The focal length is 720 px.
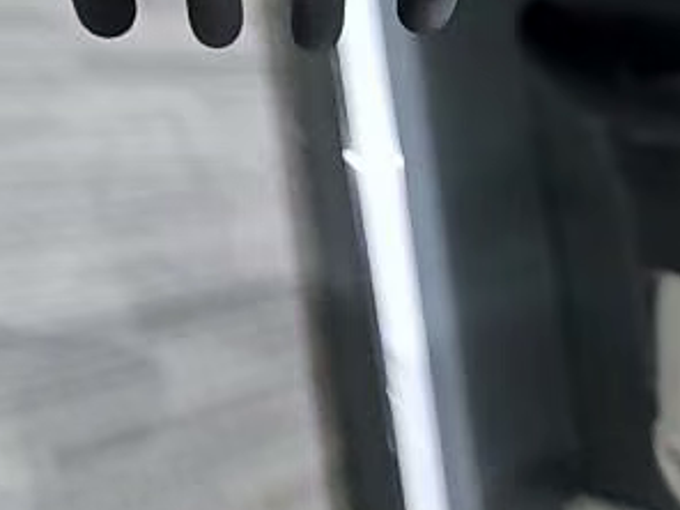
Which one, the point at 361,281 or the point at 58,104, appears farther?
the point at 361,281

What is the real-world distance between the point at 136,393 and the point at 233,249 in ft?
0.62

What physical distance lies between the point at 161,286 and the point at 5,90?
25.0 cm

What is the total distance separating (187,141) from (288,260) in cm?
19.8

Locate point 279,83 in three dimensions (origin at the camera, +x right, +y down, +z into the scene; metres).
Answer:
(-0.075, -0.209, 0.859)

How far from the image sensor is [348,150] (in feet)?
2.41

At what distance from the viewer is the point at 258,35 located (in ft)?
2.77

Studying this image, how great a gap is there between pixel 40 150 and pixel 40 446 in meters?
0.28

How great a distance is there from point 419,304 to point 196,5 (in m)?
0.65

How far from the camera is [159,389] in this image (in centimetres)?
76.6

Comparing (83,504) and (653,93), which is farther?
(83,504)

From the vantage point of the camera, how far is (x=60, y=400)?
69.6cm

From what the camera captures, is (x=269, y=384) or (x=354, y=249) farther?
(x=269, y=384)

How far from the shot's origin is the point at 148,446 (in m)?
0.76

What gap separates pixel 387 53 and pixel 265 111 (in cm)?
17.0

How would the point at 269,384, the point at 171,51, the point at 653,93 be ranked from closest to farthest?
1. the point at 653,93
2. the point at 171,51
3. the point at 269,384

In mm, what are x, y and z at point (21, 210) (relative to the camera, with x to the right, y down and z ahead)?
(-300, -42, 665)

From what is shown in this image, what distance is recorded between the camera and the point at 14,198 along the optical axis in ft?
2.17

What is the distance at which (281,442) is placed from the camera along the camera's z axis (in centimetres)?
87.8

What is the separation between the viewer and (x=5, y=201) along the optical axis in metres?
0.66

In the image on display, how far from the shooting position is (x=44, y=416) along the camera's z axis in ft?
2.25

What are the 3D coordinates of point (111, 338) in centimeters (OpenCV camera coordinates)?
(-23.2, 8.4, 72.8)

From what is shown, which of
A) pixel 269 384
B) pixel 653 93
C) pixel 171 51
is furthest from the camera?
pixel 269 384
